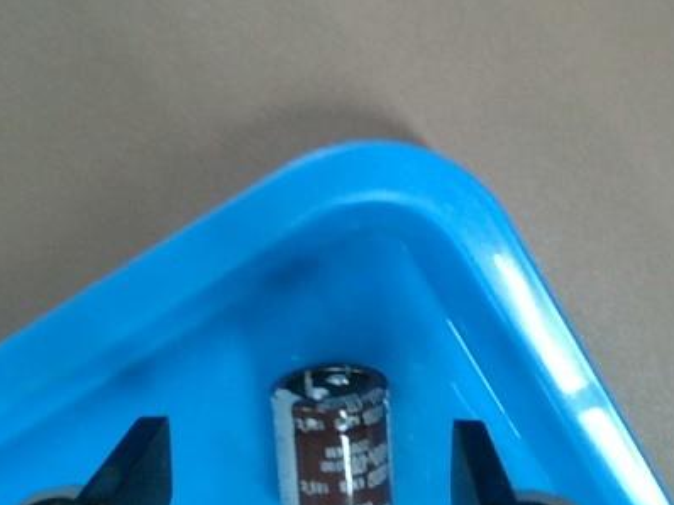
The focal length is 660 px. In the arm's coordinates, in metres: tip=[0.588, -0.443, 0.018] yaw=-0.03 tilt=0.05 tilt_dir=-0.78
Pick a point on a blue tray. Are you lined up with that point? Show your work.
Blue tray: at (515, 265)
Going straight down, the gripper lands at: (309, 469)
Error right in the image ≈ 0.048 m
Error up in the image ≈ 0.053 m
Image right, in the arm's axes = (cos(yaw), sin(yaw)) = (cos(-0.03), sin(-0.03)) = (1.000, -0.030)
Image up, in the arm's axes = (-sin(yaw), cos(yaw)) = (0.030, 1.000)
Move = error right · image right + error up · image up = 0.048 · (1.000, -0.030) + 0.053 · (0.030, 1.000) = (0.050, 0.052) m
New position = tip + move = (0.588, -0.443) + (0.050, 0.052) = (0.638, -0.391) m
Length of the move = √(0.050² + 0.052²) = 0.072 m
Lined up (within 0.02 m)? 0.072 ≥ 0.02, so no
